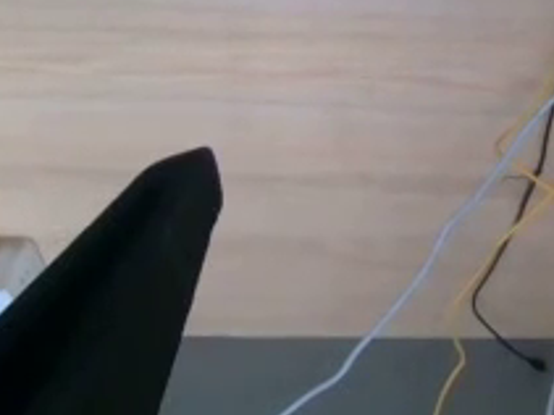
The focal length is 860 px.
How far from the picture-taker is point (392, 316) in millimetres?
1165

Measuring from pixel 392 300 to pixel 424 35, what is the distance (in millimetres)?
420

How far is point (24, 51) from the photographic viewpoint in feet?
3.047

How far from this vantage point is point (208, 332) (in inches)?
48.78

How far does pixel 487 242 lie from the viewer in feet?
3.381

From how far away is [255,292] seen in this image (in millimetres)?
1165

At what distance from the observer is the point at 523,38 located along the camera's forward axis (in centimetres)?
81.0

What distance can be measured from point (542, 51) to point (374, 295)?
1.434 ft

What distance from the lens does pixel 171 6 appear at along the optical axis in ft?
2.820

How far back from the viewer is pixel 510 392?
3.592 feet

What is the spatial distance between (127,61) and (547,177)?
1.469ft

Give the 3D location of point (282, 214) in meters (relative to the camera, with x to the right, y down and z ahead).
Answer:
(0.011, 0.010, 1.045)

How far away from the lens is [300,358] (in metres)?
1.184

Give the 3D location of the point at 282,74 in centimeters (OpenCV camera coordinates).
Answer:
(0.9, -13.1, 89.7)

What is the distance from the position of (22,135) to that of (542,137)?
1.804 ft

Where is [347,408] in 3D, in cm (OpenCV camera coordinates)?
(9.3, 26.0, 112.8)

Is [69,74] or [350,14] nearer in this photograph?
[350,14]

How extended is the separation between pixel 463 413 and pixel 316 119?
435 mm

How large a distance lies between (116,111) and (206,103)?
9.5 cm
